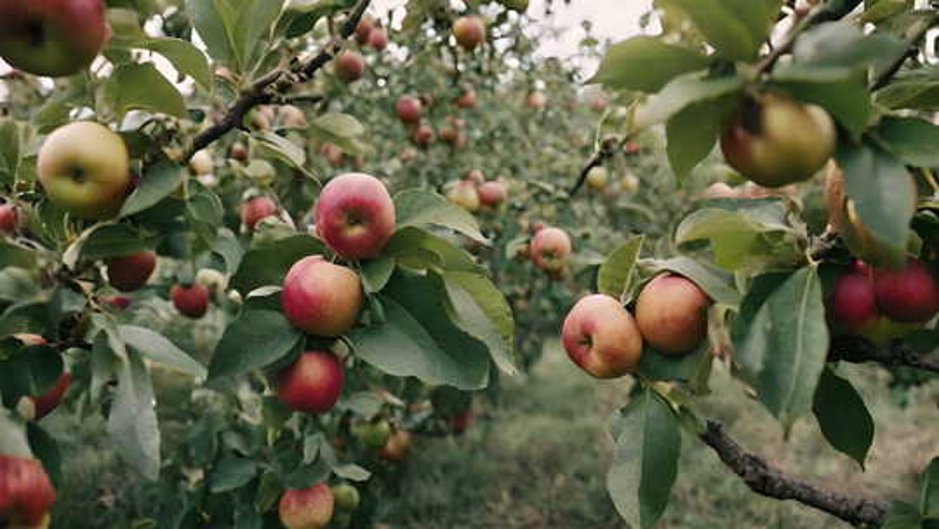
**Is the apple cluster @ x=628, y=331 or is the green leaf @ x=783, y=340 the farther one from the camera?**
The apple cluster

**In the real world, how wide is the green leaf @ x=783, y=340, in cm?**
6.3 cm

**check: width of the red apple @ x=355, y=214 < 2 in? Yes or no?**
No

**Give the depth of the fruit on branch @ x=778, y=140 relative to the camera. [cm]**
64.3 cm

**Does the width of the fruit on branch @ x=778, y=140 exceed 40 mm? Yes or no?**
Yes

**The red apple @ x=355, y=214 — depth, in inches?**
32.5 in

